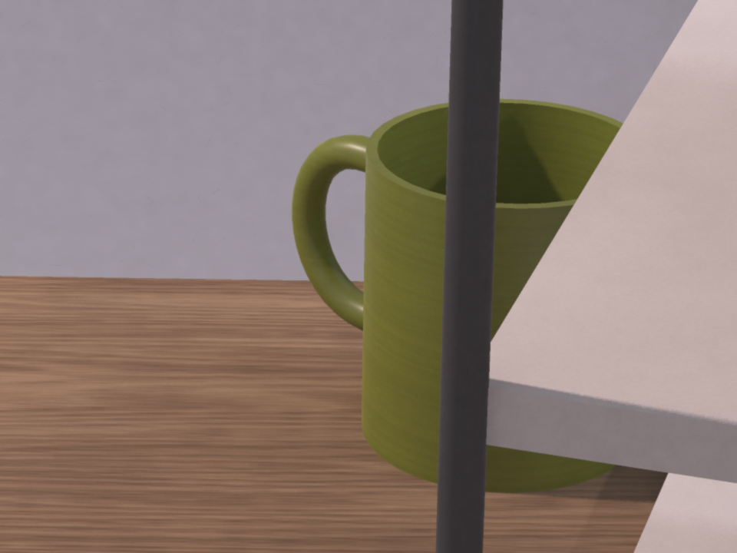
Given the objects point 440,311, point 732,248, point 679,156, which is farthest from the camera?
point 440,311

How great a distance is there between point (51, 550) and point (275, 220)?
2523 millimetres

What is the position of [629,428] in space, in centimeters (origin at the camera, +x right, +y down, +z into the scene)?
(4.7, 2.7, 51.4)

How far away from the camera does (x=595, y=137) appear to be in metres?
0.81

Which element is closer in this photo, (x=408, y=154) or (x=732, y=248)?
(x=732, y=248)

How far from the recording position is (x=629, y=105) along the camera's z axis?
3.62 metres

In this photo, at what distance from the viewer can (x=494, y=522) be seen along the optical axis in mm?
770

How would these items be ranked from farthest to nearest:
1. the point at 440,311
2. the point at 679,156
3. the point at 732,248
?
1. the point at 440,311
2. the point at 679,156
3. the point at 732,248

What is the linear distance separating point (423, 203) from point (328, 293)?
0.09 metres

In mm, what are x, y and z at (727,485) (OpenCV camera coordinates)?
(95, 55, 767)

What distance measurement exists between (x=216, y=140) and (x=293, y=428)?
2686 millimetres

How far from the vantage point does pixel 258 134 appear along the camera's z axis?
138.16 inches

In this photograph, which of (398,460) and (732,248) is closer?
(732,248)

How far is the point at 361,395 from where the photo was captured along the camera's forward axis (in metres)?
0.84

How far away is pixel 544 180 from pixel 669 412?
1.041 feet

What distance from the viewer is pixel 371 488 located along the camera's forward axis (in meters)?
0.79

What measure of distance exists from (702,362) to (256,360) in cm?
33.9

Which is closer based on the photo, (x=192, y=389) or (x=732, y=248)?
(x=732, y=248)

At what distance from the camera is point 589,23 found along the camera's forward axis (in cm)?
388.9

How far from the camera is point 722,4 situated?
0.71 metres

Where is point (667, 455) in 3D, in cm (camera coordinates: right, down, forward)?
(5.3, 3.2, 51.4)

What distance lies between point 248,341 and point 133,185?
2.51 metres

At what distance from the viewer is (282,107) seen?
11.783 ft
